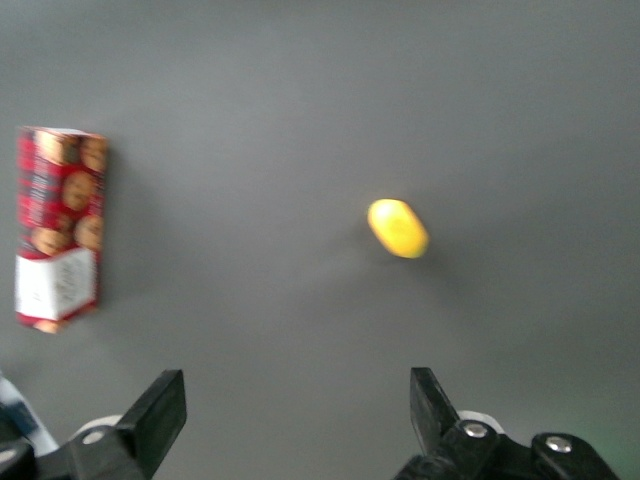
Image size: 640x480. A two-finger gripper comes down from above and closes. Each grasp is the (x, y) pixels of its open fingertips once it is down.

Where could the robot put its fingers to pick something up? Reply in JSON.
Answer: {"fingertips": [[373, 240], [418, 211]]}

